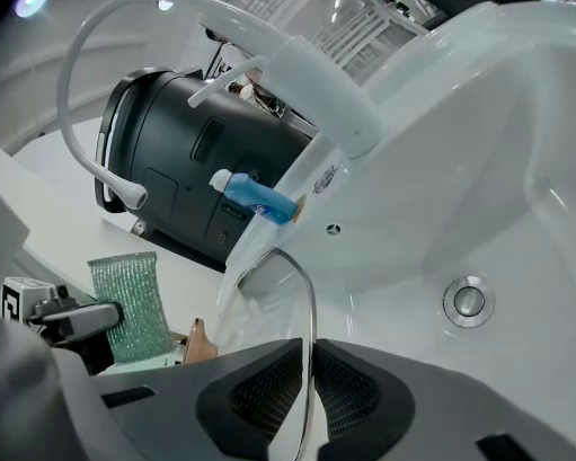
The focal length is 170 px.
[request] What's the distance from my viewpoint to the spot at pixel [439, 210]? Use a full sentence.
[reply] The picture puts the spot at pixel [439, 210] at a depth of 14.0 centimeters.
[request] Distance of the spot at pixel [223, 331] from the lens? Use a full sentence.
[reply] The estimated depth of the spot at pixel [223, 331] from the camera is 31.5 centimeters.
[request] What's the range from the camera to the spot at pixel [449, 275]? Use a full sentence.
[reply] The range from the camera to the spot at pixel [449, 275] is 14.8 centimeters.
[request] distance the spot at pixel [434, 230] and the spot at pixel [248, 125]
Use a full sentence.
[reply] The distance separating the spot at pixel [434, 230] and the spot at pixel [248, 125] is roughly 49.1 centimeters.
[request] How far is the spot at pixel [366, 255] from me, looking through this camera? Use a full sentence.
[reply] The camera depth at the spot at pixel [366, 255] is 20.2 centimeters.
